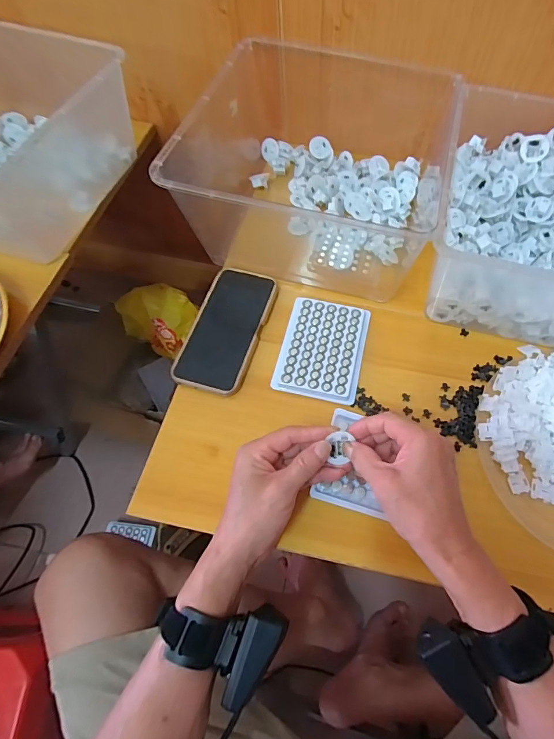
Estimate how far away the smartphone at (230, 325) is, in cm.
49.5
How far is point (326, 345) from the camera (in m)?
0.482
